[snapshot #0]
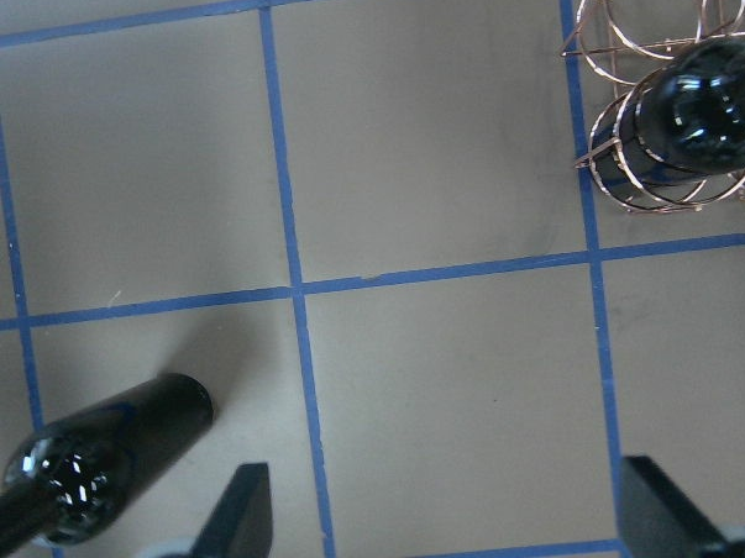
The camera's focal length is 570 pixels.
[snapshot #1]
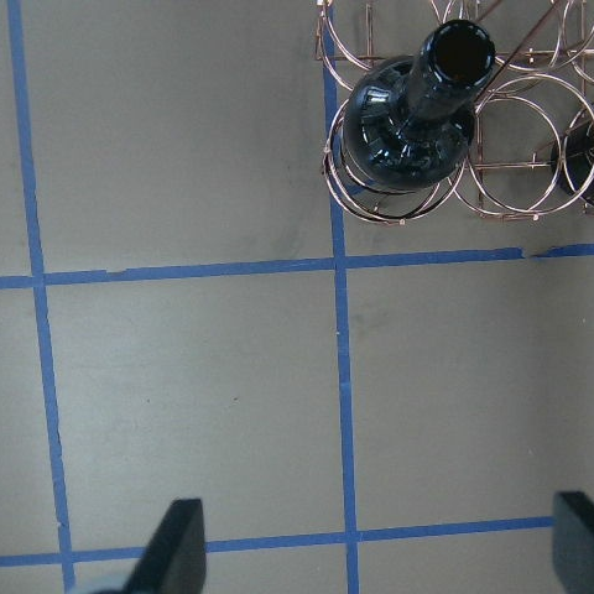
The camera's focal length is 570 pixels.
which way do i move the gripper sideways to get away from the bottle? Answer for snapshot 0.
Right
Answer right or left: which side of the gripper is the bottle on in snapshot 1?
Right
